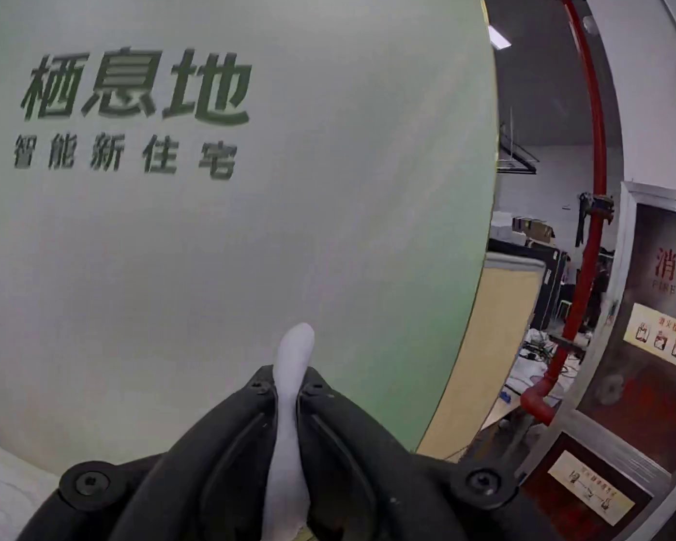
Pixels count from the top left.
How far is point x=344, y=236 from where the picture was taken, in mm? Roughly is fine. Say it as you would aloud.

Three hundred forty millimetres

Does point x=339, y=182 fall at a range of less than 650 millimetres from the camera?

Yes

i need the depth for point x=157, y=163
I need it in mm. Roughly is fine. Say it as you would aloud.

Two hundred thirty-five millimetres

Tell me the distance between point x=339, y=182 and point x=89, y=333. I need it in mm. Roughly is fine. Say it as you would aloud.

Three hundred sixty-nine millimetres

Of point x=430, y=344 and point x=89, y=333, which one is farther from the camera?

Point x=430, y=344

From the camera's point of view, is point x=256, y=353 more than 140 millimetres away?

Yes

